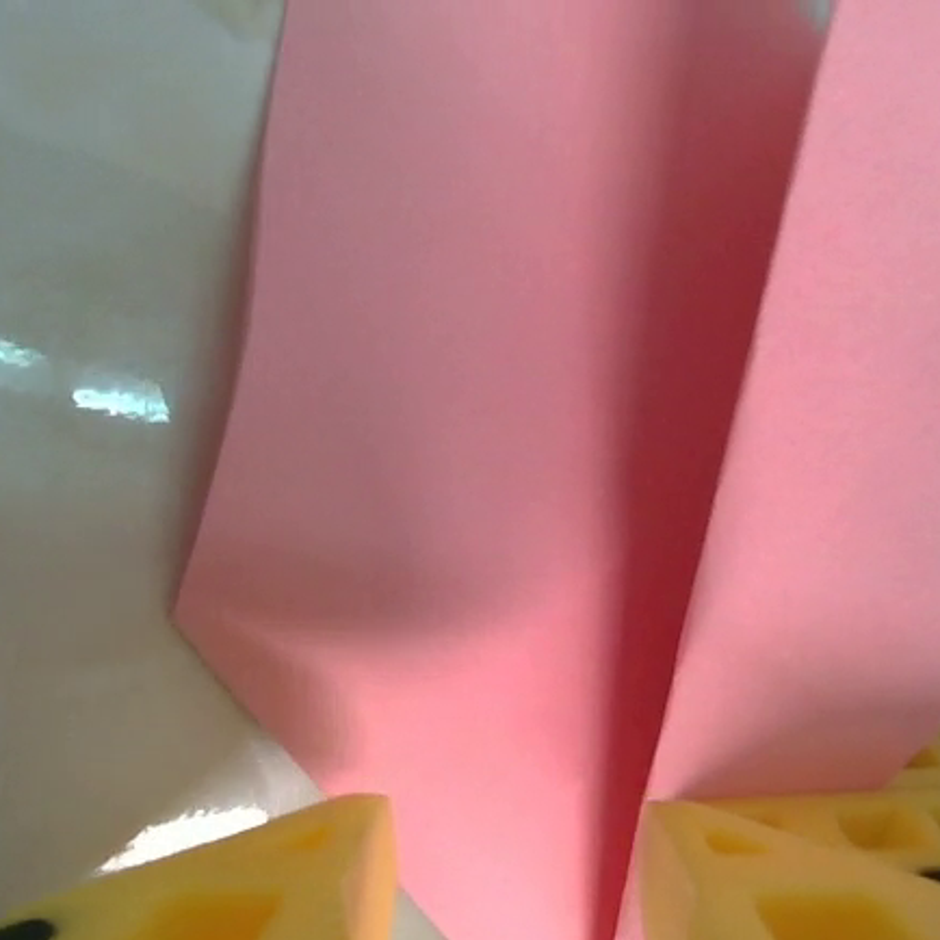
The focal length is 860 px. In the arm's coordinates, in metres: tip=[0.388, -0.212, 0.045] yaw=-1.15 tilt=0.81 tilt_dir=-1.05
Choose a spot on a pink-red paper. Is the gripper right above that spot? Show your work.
Pink-red paper: at (562, 551)
Going straight down, the gripper lands at: (386, 746)
Offset right in the picture ≈ 0.027 m
Offset up in the picture ≈ 0.021 m
Picture right, in the arm's axes = (cos(yaw), sin(yaw)) = (cos(-1.15), sin(-1.15)) = (0.408, -0.913)
Picture up, in the arm's axes = (-sin(yaw), cos(yaw)) = (0.913, 0.408)
Move = offset right × picture right + offset up × picture up = 0.027 × (0.408, -0.913) + 0.021 × (0.913, 0.408) = (0.030, -0.016) m
Goal = tip + move = (0.388, -0.212) + (0.030, -0.016) = (0.418, -0.228) m
Distance to move = √(0.030² + (-0.016)²) = 0.034 m
Lined up (within 0.02 m)? 0.034 ≥ 0.02, so no
